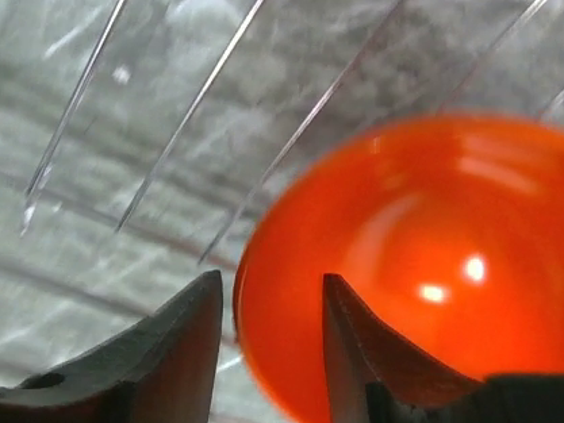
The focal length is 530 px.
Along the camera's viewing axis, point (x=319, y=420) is 7 inches out.
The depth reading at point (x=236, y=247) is 9 inches.
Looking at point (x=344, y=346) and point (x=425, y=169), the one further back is point (x=425, y=169).
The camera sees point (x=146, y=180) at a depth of 8 inches.
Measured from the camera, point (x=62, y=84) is 7 inches away.
